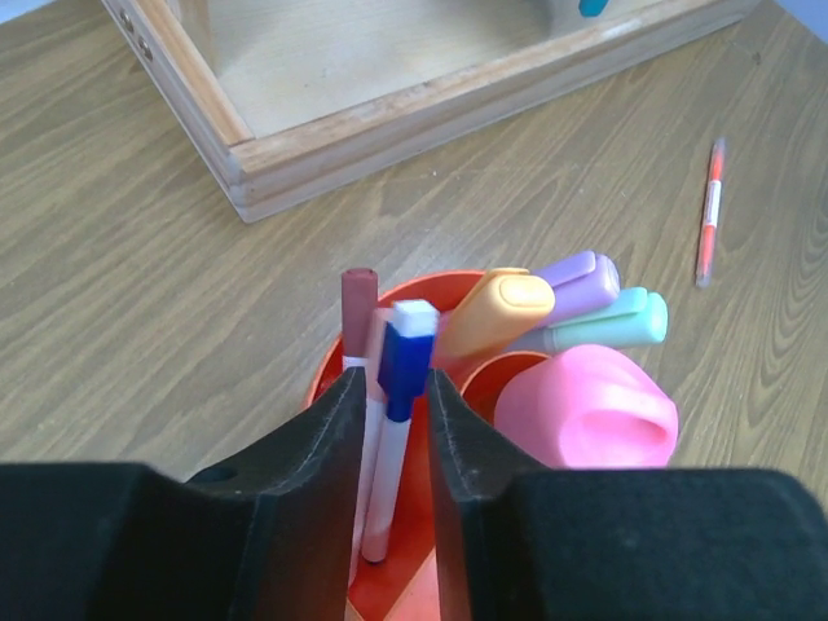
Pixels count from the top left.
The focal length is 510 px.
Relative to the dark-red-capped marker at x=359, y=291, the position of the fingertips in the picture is lower.
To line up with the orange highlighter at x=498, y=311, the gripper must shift right.
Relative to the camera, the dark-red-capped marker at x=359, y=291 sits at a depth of 17.1 centimetres.
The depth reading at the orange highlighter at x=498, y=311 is 15.2 centimetres.
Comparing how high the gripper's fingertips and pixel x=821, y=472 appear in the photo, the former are higher.
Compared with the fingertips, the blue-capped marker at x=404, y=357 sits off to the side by 0.2 centimetres to the right.
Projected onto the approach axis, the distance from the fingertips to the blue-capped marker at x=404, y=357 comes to 1.1 centimetres.
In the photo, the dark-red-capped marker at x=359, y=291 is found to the left of the gripper.
